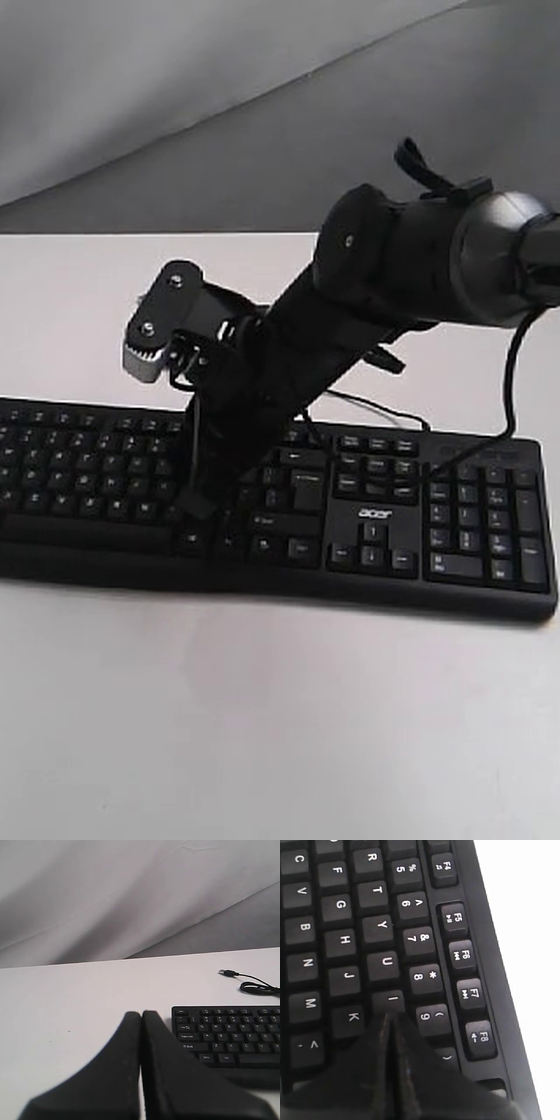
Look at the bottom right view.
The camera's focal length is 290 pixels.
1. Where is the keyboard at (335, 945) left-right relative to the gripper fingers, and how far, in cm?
2.6 centimeters to the left
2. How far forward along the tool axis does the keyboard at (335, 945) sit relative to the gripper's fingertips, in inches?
1.3 inches
